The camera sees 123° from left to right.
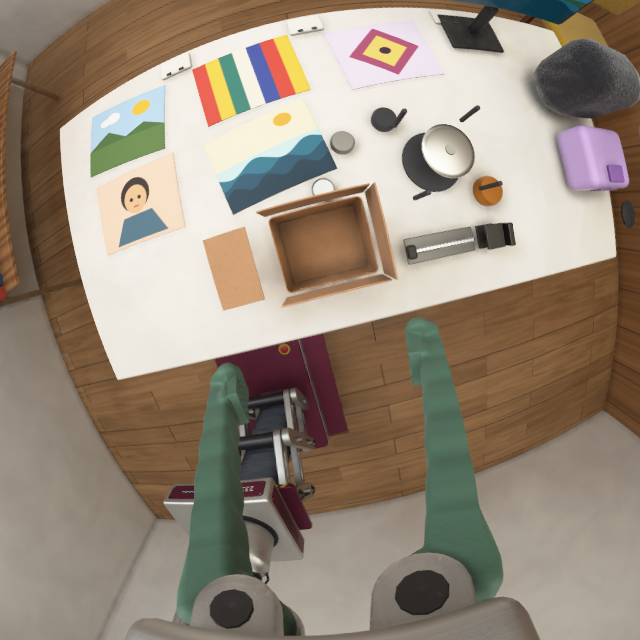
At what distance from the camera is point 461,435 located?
7.2cm

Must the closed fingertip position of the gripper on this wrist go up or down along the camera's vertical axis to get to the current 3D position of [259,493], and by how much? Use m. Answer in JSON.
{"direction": "down", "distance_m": 0.361}

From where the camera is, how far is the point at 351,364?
1.538 metres

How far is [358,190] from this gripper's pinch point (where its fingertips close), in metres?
0.358

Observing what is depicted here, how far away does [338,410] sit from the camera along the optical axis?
1.380 metres

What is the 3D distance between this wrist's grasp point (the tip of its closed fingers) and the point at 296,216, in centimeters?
49.9

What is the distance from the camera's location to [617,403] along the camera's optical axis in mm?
1506

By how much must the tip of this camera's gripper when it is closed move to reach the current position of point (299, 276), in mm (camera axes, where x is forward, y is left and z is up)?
(498, 49, 122)

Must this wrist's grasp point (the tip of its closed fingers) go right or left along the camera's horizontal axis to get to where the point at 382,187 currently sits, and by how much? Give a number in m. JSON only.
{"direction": "right", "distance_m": 0.139}

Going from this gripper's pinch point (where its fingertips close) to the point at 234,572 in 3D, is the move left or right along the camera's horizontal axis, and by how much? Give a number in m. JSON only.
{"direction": "left", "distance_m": 0.021}

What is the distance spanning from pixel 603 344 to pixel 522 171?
1960 millimetres

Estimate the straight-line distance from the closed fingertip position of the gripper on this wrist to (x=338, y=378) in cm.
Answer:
142.0

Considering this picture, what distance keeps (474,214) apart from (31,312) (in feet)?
7.939

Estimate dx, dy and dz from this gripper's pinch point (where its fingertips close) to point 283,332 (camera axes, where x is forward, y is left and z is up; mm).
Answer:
(535, 90, -7)

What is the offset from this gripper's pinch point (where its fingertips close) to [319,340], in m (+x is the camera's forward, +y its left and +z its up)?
(1.122, 0.005, -0.066)

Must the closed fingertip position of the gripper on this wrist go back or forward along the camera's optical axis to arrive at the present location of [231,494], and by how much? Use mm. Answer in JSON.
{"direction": "back", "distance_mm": 96}

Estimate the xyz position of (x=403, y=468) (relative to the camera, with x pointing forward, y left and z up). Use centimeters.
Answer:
(173.7, -55.0, -97.8)

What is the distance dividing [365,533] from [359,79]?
224.6cm

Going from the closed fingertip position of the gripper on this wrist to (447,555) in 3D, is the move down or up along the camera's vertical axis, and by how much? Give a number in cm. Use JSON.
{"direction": "down", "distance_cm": 2.2}

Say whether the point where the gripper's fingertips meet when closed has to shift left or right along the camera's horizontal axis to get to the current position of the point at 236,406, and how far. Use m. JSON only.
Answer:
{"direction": "left", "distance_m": 0.043}
